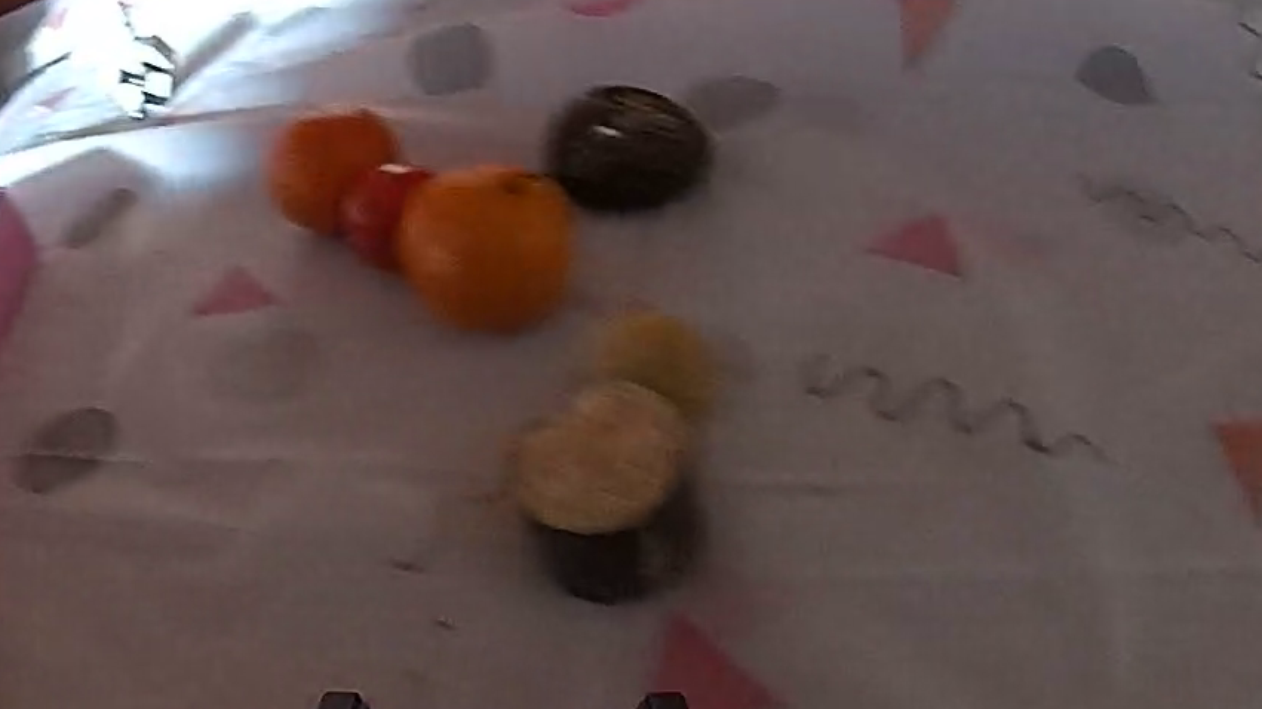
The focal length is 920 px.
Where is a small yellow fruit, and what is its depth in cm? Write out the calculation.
Position in the image: (656, 355)
Opposite edges: (598, 331), (716, 386)
Size in the image = sqrt((716 - 598)^2 + (386 - 331)^2) = 130 px
True size ≈ 2.6 cm
Depth = focal length * true size / size in the image = 920 * 2.6 / 130 = 18.4 cm
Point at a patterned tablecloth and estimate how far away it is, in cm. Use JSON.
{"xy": [1190, 404], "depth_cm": 16.0}
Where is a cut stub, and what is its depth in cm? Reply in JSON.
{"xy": [607, 496], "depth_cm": 15.0}
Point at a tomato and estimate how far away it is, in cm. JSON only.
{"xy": [381, 211], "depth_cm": 22.3}
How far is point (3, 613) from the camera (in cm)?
18.6
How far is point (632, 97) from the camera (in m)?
0.238
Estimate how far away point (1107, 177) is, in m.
0.210
